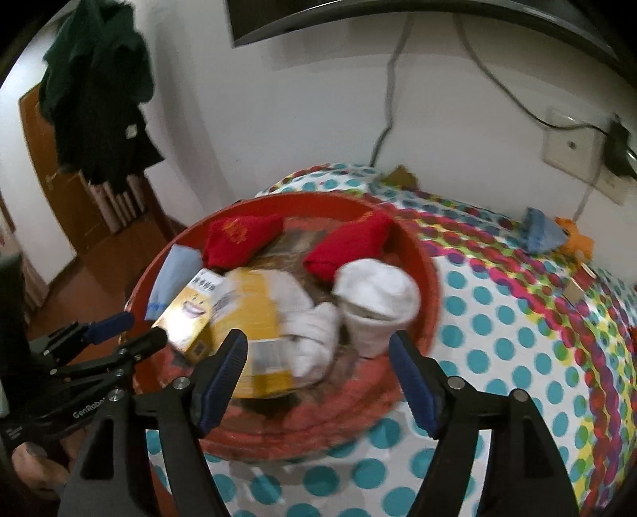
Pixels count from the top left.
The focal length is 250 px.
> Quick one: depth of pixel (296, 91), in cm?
40.4 centimeters
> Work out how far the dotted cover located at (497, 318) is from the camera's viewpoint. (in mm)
194 millimeters
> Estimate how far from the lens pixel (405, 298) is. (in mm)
155 millimeters
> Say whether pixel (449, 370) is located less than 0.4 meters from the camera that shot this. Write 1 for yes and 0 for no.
1
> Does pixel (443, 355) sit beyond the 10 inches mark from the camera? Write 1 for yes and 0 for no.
0
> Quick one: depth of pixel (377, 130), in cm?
37.0 centimeters
